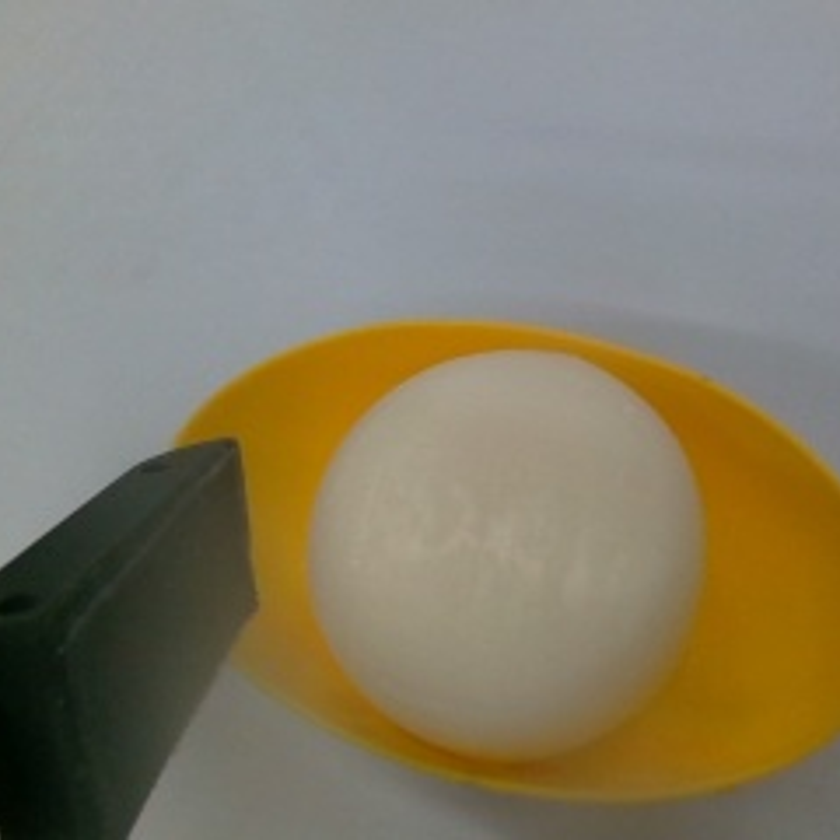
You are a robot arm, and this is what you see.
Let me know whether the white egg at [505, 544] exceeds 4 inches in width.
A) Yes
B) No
B
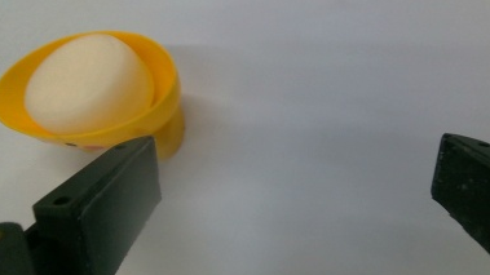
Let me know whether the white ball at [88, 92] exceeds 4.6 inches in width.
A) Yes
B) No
B
